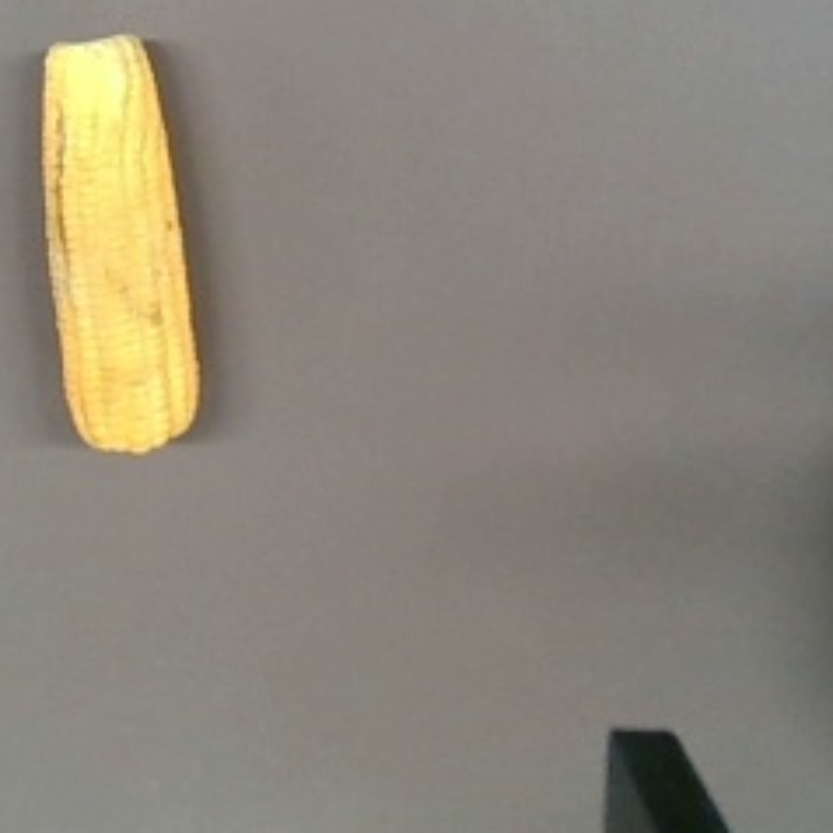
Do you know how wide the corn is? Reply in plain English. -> Around 0.047 m, I'd say.
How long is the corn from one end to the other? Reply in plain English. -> Estimated 0.152 m.
